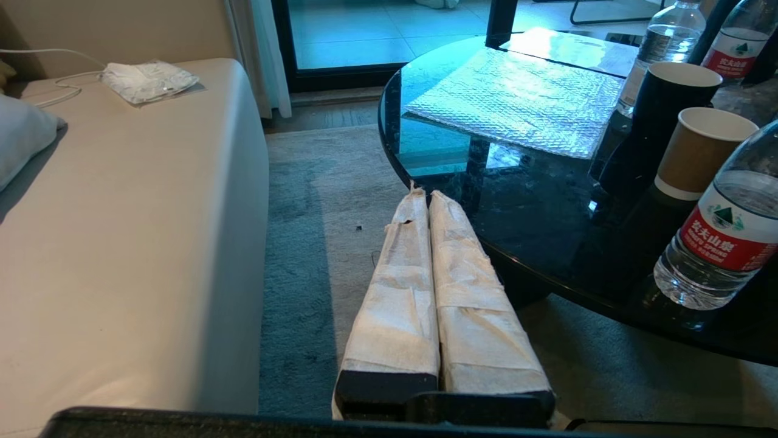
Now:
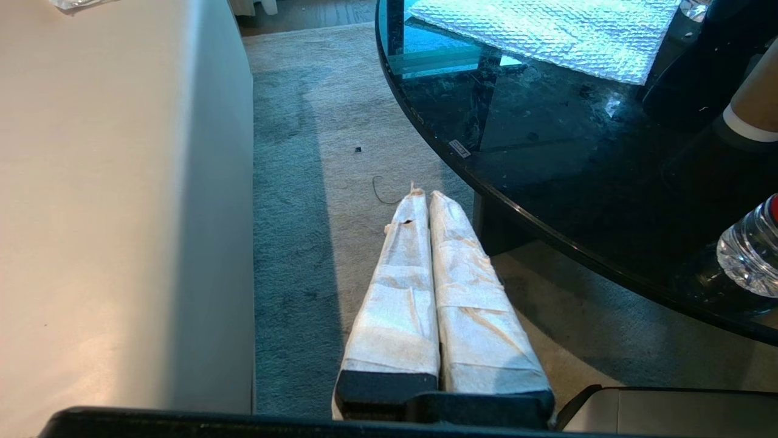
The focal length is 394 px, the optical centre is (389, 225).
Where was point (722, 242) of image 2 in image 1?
[656, 271]
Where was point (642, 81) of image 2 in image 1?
[589, 157]
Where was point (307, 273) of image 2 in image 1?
[308, 337]
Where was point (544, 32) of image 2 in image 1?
[512, 123]
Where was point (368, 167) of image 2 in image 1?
[367, 243]
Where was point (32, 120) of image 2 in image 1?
[101, 180]
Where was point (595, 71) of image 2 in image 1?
[552, 150]
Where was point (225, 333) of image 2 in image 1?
[239, 364]
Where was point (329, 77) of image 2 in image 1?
[334, 168]
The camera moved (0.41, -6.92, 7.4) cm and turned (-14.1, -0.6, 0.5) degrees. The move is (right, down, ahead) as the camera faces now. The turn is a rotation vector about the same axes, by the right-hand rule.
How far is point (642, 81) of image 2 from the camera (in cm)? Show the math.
Match in image 1: (589, 157)
Lens distortion: small
Corrected for the turn = (589, 157) rotated by (14.1, 0.6, -0.5) degrees = (609, 48)
Disparity in x = 609 - 642 = -33 px
Pixels from centre = 609 - 389 = 220 px
Depth = (focal length · move right - pixels from centre · move ahead) / disparity = (394 · 0.41 - 220 · 7.4) / (-33) = (161.54 - 1628) / (-33) = -1466.46 / (-33) = 44.4 cm
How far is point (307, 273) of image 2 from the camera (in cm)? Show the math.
Match in image 1: (308, 337)
Lens distortion: small
Corrected for the turn = (308, 337) rotated by (14.1, 0.6, -0.5) degrees = (316, 238)
Disparity in y = 238 - 273 = -35 px
Pixels from centre = 238 - 225 = 13 px
Depth = (focal length · move down - pixels from centre · move ahead) / disparity = (394 · (-6.92) - 13 · 7.4) / (-35) = (-2726.48 - 96.2) / (-35) = -2822.68 / (-35) = 80.6 cm
